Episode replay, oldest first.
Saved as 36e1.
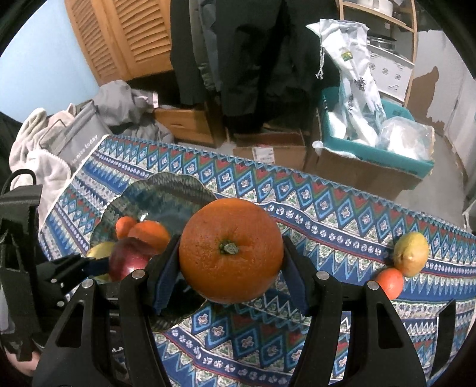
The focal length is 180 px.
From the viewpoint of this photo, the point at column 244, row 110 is 49.3 centimetres away.
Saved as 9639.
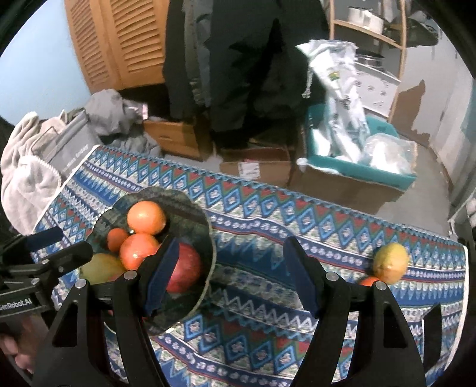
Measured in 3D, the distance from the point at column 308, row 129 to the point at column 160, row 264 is 50.7 centimetres.
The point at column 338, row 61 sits 33.8 centimetres from the camera.
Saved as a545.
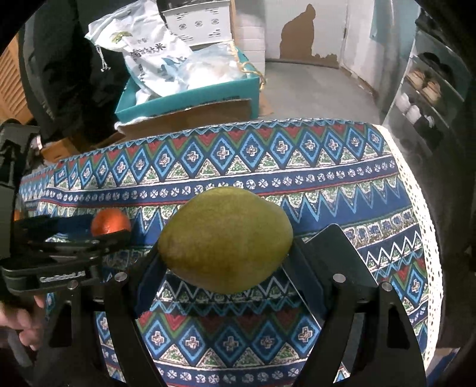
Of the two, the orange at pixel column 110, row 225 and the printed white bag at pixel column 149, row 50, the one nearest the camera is the orange.
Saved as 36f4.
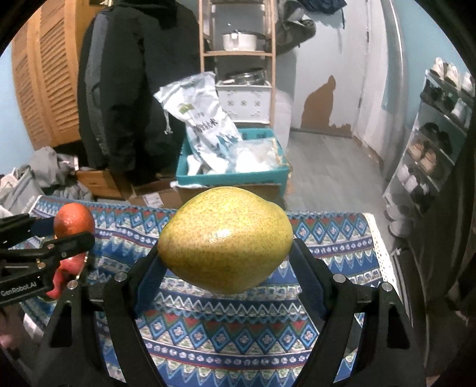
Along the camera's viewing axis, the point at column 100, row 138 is 57.6 centimetres out.
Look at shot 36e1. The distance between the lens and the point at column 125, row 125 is 71.1 centimetres.
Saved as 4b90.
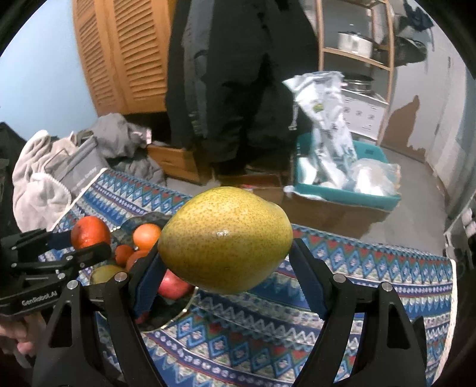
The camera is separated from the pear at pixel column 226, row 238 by 8.6 centimetres.
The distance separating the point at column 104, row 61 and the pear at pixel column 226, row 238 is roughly 107.5 centimetres.
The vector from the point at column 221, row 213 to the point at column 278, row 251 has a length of 3.8 centimetres.
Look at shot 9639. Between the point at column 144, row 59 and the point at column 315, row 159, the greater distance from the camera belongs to the point at column 144, row 59.
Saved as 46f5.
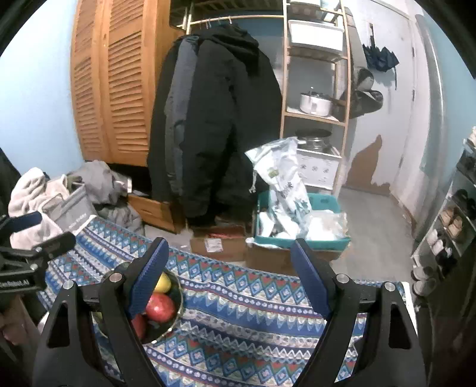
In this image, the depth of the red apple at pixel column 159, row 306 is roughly 30.5 centimetres.
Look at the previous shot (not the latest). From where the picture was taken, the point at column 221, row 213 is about 9.2 centimetres away.
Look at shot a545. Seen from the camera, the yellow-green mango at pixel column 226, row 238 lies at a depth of 8.6 centimetres.
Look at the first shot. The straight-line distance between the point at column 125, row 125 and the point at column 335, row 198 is 85.8 centimetres.
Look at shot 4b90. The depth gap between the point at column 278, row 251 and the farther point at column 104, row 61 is 49.8 centimetres.
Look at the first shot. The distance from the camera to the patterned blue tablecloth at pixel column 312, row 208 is 24.1 centimetres.
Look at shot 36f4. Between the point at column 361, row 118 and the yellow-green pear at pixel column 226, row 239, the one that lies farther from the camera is the point at column 361, row 118.
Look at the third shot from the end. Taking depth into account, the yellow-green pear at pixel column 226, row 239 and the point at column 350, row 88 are 183.1 centimetres apart.
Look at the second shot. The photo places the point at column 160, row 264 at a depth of 8.3 centimetres.
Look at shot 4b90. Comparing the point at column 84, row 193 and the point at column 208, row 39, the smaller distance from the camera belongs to the point at column 208, row 39.
